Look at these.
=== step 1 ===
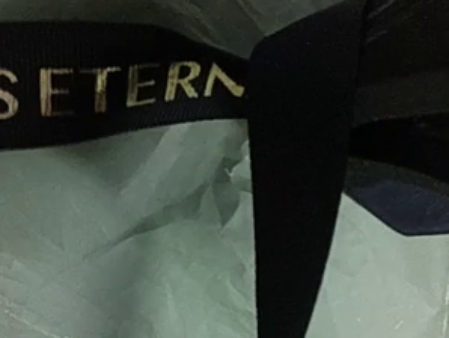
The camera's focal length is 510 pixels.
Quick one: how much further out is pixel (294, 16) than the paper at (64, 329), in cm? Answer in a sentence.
Pixel (294, 16) is 2.7 cm farther back.
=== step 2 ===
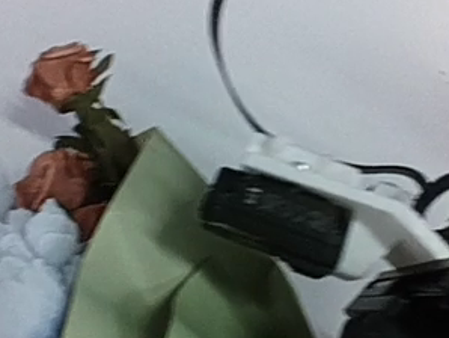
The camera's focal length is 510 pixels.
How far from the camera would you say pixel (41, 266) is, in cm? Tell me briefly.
About 18.5 cm from the camera.
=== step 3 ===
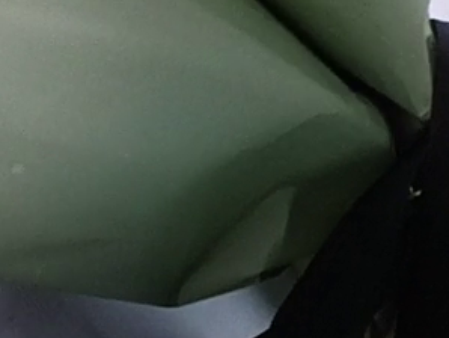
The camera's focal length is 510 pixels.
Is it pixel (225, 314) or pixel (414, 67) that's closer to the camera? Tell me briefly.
Closer: pixel (414, 67)
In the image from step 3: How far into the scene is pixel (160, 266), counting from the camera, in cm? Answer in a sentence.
Its depth is about 8.7 cm.
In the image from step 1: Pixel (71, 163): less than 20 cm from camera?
yes
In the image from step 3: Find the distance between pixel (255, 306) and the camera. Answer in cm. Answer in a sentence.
That's 14.5 cm.
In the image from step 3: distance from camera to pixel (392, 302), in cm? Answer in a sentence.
It's roughly 8.6 cm from the lens.
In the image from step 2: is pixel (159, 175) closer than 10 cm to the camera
no
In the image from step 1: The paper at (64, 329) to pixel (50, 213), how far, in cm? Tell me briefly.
About 2.7 cm apart.
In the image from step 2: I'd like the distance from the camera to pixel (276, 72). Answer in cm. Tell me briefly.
Looks like 41.6 cm.
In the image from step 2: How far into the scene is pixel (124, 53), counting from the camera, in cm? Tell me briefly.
39.9 cm from the camera.
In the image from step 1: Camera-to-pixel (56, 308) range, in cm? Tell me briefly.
10.8 cm.
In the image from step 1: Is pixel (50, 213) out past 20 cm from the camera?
no
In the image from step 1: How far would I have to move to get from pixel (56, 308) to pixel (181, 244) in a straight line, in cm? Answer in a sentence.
It's about 3.3 cm.
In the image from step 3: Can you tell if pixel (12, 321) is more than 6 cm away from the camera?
yes
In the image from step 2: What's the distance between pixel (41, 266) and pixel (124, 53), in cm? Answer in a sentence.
The distance is about 25.0 cm.
